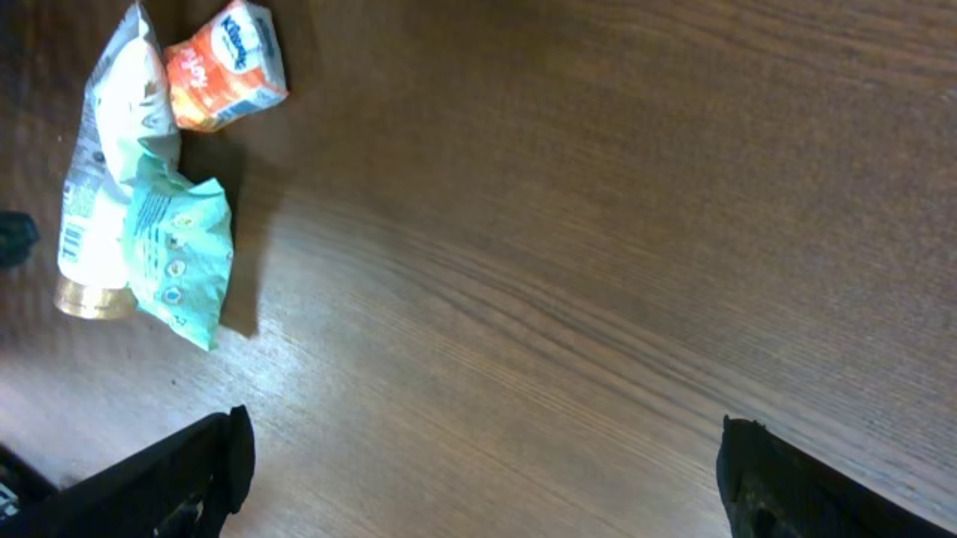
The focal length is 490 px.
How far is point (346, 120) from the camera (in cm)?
28.5
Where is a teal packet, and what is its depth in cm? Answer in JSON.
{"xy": [177, 241], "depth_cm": 29.4}
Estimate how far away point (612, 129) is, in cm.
23.3
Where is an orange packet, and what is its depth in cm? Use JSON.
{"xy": [225, 66], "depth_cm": 27.9}
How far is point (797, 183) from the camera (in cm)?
20.8
